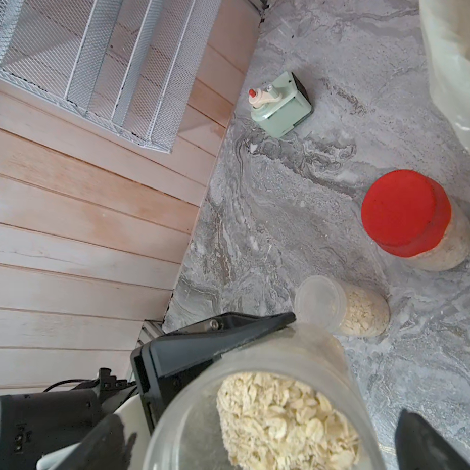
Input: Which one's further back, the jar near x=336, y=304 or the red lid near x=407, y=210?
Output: the jar
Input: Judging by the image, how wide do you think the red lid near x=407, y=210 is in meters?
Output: 0.072 metres
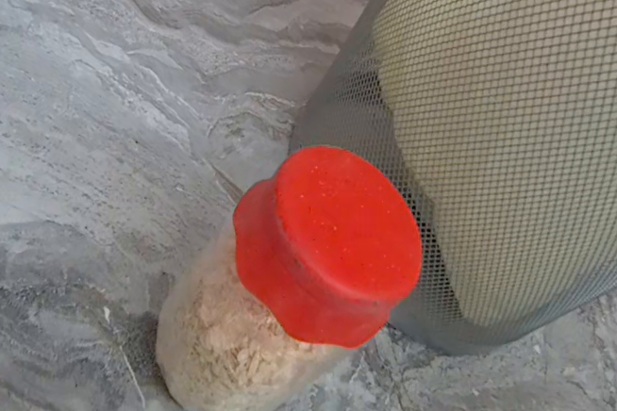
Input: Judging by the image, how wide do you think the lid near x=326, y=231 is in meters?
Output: 0.069 metres
